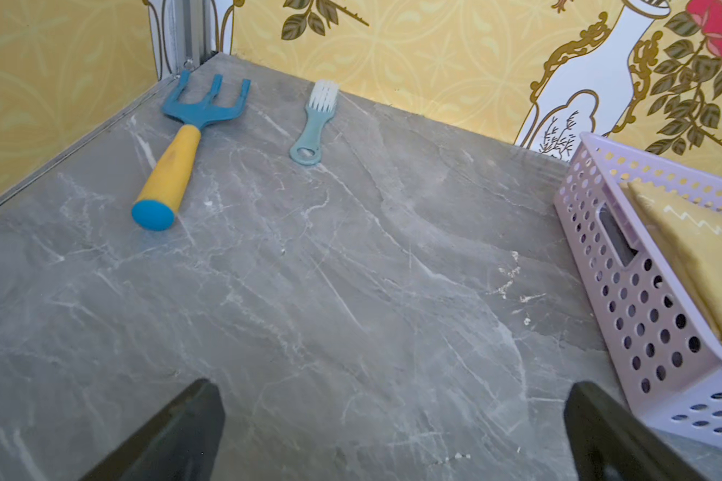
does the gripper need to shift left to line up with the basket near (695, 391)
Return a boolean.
false
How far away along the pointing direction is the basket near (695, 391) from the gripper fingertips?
roughly 0.074 m
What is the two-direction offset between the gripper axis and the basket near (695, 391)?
right by 0.174 m, then down by 0.097 m
